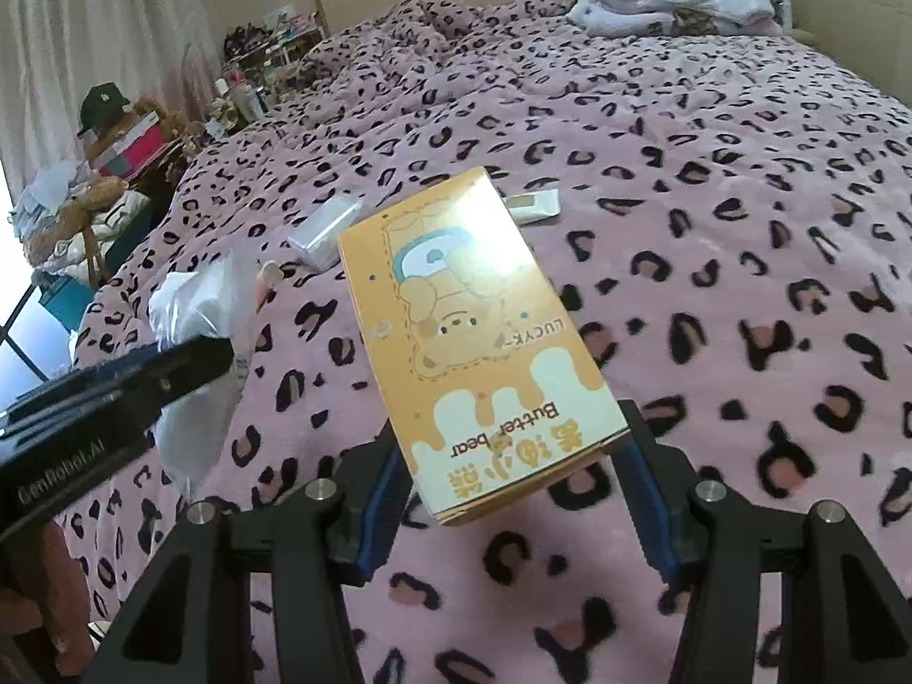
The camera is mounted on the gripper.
the box at 497,400 physical width: 4.5 centimetres
lens-to-box at 497,400 distance: 8.8 centimetres
the white cloth at 621,2 depth: 83.3 centimetres
Euclidean the box at 497,400–the white cloth at 621,2: 106.9 centimetres
